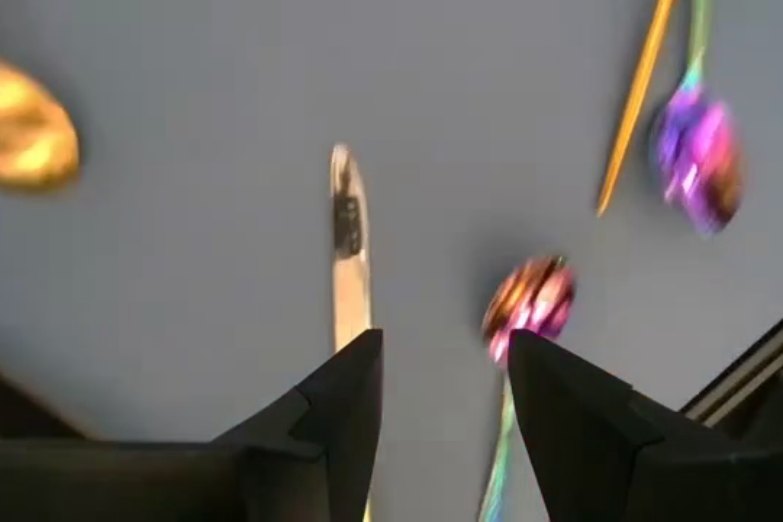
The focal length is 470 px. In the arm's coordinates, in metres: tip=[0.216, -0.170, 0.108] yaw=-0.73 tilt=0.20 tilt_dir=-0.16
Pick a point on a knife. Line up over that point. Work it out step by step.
Knife: at (347, 189)
Where the gripper would land: (383, 248)
Error right in the image ≈ -0.016 m
Error up in the image ≈ 0.027 m
Image right, in the arm's axes = (cos(yaw), sin(yaw)) = (cos(-0.73), sin(-0.73)) = (0.745, -0.667)
Image up, in the arm's axes = (-sin(yaw), cos(yaw)) = (0.667, 0.745)
Move = error right · image right + error up · image up = -0.016 · (0.745, -0.667) + 0.027 · (0.667, 0.745) = (0.006, 0.031) m
Target = tip + move = (0.216, -0.170) + (0.006, 0.031) = (0.222, -0.139) m
Length of the move = √(0.006² + 0.031²) = 0.032 m
Already lined up (within 0.02 m)? 0.032 ≥ 0.02, so no
